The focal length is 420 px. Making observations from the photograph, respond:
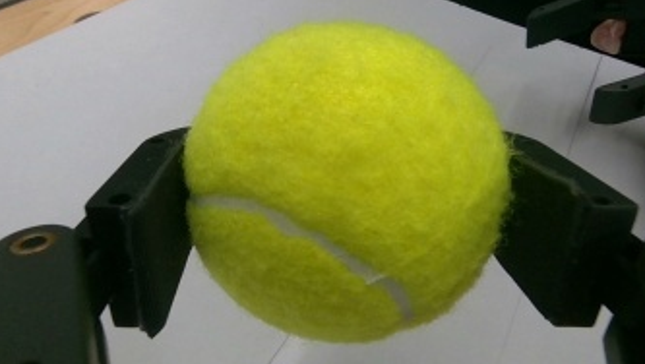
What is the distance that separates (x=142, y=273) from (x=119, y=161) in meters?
0.22

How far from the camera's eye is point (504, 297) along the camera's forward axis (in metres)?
0.23

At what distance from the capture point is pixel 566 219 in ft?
0.20

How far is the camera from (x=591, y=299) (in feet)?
0.21

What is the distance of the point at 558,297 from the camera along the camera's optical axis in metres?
0.06

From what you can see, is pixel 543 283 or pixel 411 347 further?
pixel 411 347

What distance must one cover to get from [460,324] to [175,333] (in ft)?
0.47

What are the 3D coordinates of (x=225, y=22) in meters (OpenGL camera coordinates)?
(-0.088, 0.144, -0.381)

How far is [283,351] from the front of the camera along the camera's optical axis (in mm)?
195

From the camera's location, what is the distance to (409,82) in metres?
0.06

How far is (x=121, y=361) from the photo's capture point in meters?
0.18

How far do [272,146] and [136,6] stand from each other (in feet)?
1.27

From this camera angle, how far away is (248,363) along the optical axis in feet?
0.62

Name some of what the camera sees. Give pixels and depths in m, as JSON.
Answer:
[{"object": "ball", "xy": [345, 181], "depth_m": 0.056}]

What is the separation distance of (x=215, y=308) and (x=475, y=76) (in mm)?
299

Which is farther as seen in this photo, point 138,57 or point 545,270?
point 138,57

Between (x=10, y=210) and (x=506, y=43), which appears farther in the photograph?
(x=506, y=43)

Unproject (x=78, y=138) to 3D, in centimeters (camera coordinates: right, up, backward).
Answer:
(-15.6, 2.8, -26.4)
